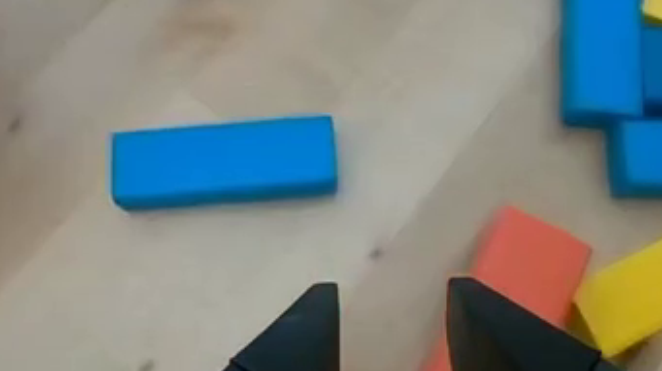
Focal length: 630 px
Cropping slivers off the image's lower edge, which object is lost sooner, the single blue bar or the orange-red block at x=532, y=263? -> The orange-red block.
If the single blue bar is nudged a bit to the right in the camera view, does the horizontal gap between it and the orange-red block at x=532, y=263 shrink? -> Yes.
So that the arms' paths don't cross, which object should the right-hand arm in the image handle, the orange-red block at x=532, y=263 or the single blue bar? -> The orange-red block.
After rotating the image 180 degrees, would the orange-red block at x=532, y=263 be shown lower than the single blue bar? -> No.
